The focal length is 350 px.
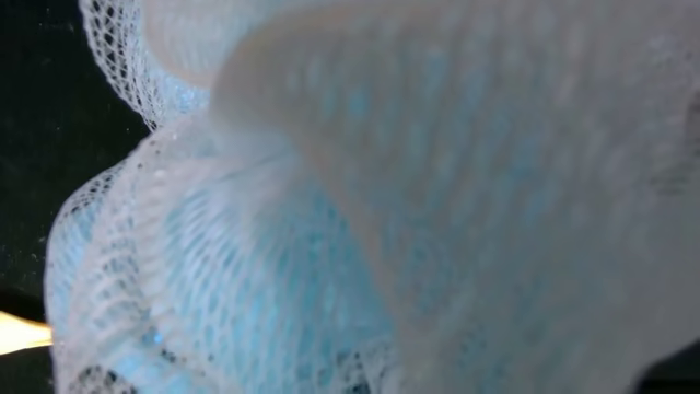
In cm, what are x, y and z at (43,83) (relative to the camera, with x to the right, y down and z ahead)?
(-10.0, -3.7, 11.6)

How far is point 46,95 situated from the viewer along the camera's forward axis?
0.118 meters

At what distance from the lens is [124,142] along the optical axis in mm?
129

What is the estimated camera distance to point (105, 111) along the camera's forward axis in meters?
0.123

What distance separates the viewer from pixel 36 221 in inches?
5.57

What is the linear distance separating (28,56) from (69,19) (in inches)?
0.75

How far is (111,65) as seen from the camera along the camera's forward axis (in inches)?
4.17

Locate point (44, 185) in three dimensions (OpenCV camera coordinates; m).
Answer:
(-0.114, -0.004, 0.134)

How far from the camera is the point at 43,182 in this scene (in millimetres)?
133

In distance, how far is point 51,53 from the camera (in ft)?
0.368

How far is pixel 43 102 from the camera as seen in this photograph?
119 millimetres

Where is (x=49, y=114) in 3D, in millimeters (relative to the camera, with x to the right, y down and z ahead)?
(-102, -28, 121)

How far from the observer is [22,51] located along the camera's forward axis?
4.38 inches
